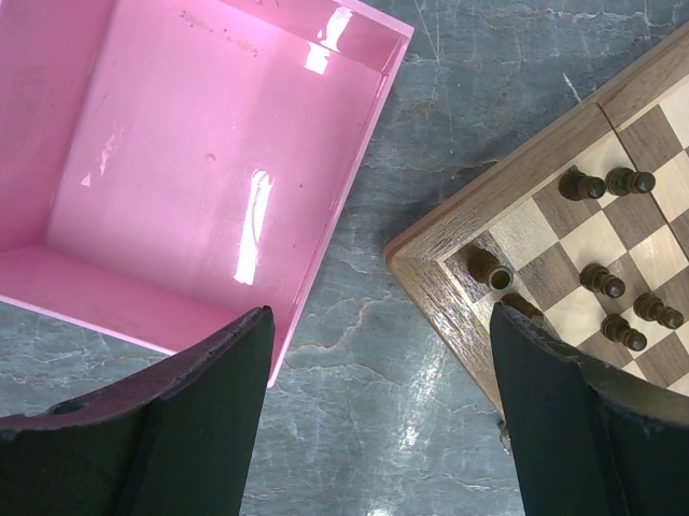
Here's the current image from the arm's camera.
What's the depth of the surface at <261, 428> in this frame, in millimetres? 298 millimetres
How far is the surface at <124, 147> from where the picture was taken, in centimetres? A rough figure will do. 26 centimetres
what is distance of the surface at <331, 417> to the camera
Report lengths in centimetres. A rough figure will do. 30 centimetres
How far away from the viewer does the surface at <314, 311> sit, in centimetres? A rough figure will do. 28 centimetres
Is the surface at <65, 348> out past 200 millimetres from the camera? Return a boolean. True
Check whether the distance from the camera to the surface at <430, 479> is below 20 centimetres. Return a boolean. False
